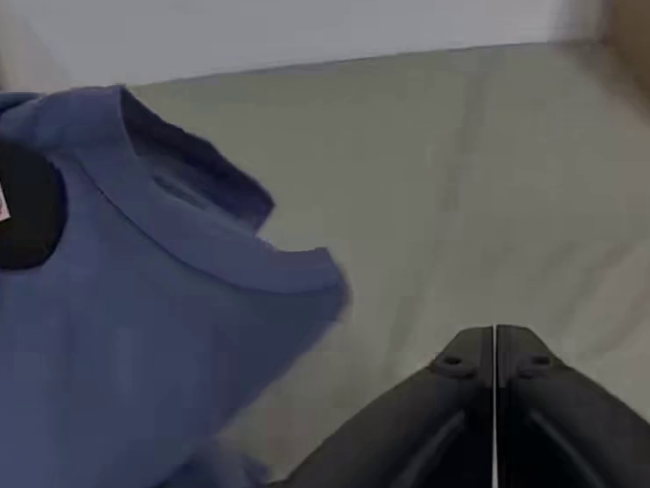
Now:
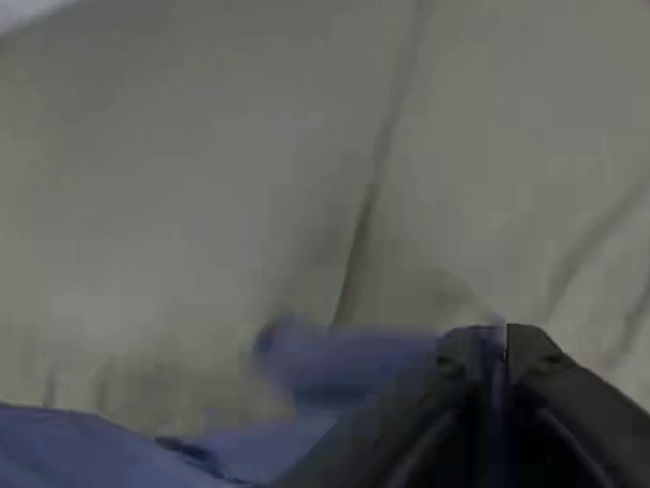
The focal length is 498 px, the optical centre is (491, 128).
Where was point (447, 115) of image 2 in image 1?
[497, 186]
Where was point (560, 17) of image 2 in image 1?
[575, 128]
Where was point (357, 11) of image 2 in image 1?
[417, 118]
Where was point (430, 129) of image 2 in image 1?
[485, 194]
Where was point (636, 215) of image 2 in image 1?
[641, 246]
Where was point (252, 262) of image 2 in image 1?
[346, 273]
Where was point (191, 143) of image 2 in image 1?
[282, 194]
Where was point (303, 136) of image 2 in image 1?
[383, 194]
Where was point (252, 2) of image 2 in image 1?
[323, 104]
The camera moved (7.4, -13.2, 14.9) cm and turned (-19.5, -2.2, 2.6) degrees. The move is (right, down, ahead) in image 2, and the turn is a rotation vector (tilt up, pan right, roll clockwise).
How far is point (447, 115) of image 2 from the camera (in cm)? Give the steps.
Match in image 1: (497, 186)
Lens distortion: small
With the camera's turn undone = (497, 186) rotated by (19.5, 2.2, -2.6) degrees = (515, 14)
Shift in y = 14 − 115 = -101 px
Pixels from centre = 14 − 128 = -114 px
Depth = (focal length × move down − pixels from centre × move ahead) / shift = (498 × (-13.2) − (-114) × 14.9) / (-101) = (-6573.6 − (-1698.6)) / (-101) = -4875 / (-101) = 48.3 cm
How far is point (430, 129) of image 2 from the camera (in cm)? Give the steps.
Match in image 1: (485, 194)
Lens distortion: small
With the camera's turn undone = (485, 194) rotated by (19.5, 2.2, -2.6) degrees = (503, 22)
Shift in y = 22 − 129 = -107 px
Pixels from centre = 22 − 128 = -106 px
Depth = (focal length × move down − pixels from centre × move ahead) / shift = (498 × (-13.2) − (-106) × 14.9) / (-107) = (-6573.6 − (-1579.4)) / (-107) = -4994.2 / (-107) = 46.7 cm
